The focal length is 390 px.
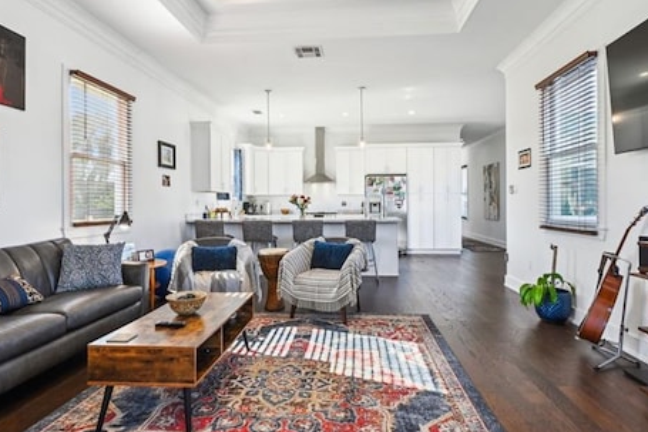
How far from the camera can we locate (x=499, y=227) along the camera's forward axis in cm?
971

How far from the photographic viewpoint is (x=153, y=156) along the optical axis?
509 cm

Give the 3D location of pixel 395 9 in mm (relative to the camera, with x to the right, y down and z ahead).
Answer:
(757, -2197, 4031)

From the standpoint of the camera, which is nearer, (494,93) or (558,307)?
(558,307)

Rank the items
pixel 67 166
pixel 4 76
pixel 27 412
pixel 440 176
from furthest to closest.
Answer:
1. pixel 440 176
2. pixel 67 166
3. pixel 4 76
4. pixel 27 412

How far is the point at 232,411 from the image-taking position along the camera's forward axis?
7.24 feet

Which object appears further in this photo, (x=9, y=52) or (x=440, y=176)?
(x=440, y=176)

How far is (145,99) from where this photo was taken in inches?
193

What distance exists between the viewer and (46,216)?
338cm

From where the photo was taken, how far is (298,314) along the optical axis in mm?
4066

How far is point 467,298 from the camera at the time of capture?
466cm

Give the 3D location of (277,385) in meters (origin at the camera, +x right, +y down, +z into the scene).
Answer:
(-0.29, 1.06, 2.49)

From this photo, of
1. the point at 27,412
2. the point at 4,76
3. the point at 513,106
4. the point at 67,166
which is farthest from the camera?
the point at 513,106

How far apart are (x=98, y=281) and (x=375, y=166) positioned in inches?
254

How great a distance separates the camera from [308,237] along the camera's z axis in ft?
18.2

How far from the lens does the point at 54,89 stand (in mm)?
3454

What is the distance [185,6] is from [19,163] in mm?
2100

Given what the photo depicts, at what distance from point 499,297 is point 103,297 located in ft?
13.6

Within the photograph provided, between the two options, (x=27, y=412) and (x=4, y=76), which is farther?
(x=4, y=76)

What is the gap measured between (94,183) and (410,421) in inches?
143

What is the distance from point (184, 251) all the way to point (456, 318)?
2827mm

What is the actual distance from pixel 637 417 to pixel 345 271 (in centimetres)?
222

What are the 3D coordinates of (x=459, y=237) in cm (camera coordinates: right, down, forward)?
(297, 45, 853)
